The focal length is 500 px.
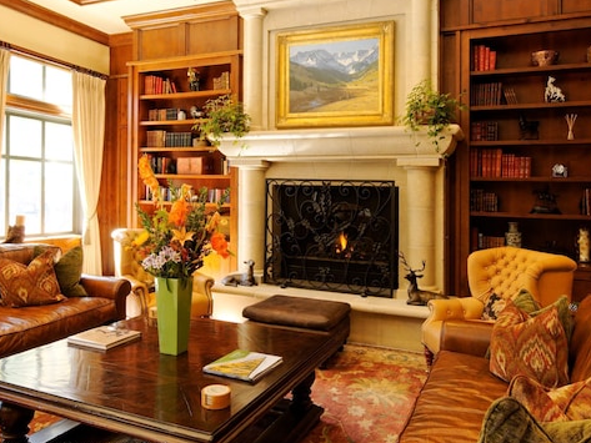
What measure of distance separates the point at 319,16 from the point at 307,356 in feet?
11.5

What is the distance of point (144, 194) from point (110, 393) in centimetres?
417

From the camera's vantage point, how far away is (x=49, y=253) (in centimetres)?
370

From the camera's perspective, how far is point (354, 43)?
179 inches

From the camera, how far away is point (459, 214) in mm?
4392

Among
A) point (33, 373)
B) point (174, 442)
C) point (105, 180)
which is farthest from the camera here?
point (105, 180)

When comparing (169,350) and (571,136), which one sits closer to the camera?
(169,350)

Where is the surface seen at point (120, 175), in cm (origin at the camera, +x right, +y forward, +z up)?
(-220, 617, 58)

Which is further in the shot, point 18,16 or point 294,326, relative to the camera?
point 18,16

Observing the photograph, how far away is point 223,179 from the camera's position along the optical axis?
553 centimetres

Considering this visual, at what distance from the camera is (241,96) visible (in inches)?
203

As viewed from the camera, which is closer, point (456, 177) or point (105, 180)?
point (456, 177)

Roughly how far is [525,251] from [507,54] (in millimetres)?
2127

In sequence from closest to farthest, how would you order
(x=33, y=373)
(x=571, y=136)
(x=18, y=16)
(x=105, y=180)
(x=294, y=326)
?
(x=33, y=373) → (x=294, y=326) → (x=571, y=136) → (x=18, y=16) → (x=105, y=180)

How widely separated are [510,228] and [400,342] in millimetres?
1413

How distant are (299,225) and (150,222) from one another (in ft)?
8.81

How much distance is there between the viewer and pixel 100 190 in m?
6.12

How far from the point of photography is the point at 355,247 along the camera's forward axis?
181 inches

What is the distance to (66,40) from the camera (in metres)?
5.61

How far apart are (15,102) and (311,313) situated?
12.8ft

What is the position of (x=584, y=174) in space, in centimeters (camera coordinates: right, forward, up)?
(247, 427, 41)

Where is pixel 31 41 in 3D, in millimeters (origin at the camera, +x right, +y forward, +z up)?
(-2828, 5214, 1931)

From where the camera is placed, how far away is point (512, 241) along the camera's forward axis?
4.30 metres
